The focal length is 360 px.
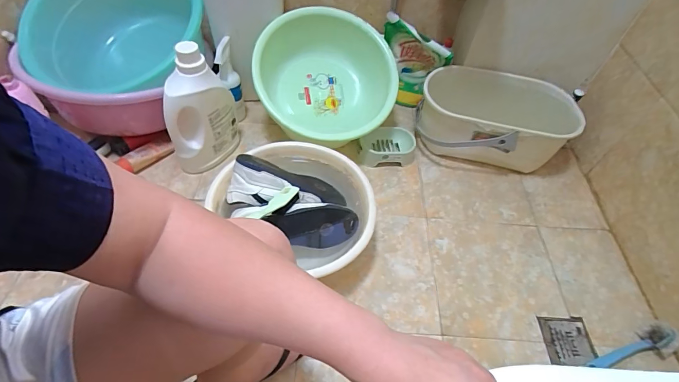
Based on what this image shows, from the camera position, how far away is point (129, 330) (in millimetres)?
339

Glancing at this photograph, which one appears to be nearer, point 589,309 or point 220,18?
point 589,309

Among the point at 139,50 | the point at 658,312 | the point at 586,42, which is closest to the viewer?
the point at 658,312

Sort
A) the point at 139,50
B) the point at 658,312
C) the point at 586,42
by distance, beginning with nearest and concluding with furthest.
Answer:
1. the point at 658,312
2. the point at 586,42
3. the point at 139,50

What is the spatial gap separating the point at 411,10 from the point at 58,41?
0.953 metres

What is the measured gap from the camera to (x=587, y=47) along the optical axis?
3.014ft

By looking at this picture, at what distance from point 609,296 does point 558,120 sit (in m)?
0.414

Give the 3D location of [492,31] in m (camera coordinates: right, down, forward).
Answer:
(0.406, -0.424, 0.960)

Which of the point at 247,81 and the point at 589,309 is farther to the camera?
the point at 247,81

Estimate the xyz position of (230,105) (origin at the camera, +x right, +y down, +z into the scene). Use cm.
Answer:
(-27.3, -21.5, 90.4)

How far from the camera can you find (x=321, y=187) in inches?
32.96

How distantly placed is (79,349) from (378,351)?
0.277m

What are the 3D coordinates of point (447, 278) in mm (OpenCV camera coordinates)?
(244, 198, 816)

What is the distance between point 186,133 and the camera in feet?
2.823

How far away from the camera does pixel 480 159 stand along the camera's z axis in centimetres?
100.2

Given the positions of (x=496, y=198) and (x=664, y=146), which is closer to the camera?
(x=664, y=146)

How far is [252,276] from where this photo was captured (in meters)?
0.269

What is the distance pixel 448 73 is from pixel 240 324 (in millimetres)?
950

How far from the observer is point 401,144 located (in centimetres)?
102.1

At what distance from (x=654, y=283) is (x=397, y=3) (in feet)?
3.106

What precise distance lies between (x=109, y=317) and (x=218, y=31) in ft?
2.887

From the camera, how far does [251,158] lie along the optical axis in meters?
0.799

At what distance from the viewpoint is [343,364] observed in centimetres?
26.3
